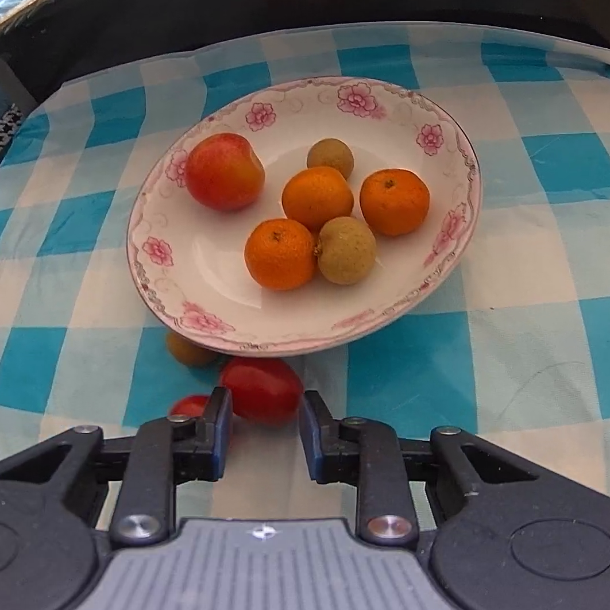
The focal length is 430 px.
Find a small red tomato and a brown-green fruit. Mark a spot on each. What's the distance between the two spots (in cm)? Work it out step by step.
Small red tomato: pixel (266, 389), depth ≈ 16.4 cm
Brown-green fruit: pixel (346, 244), depth ≈ 18.0 cm
Gap in the image plane ≈ 6.8 cm
Depth gap = 18.0 - 16.4 = 1.6 cm
Total distance = √(gap in the image plane² + depth gap²) = √(6.8² + 1.6²) = 7.0 cm
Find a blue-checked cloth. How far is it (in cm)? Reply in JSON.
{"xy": [570, 332], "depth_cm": 15.2}
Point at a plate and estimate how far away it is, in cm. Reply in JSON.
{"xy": [187, 265], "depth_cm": 22.6}
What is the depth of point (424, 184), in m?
0.186
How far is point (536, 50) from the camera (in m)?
0.228
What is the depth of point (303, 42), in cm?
28.0
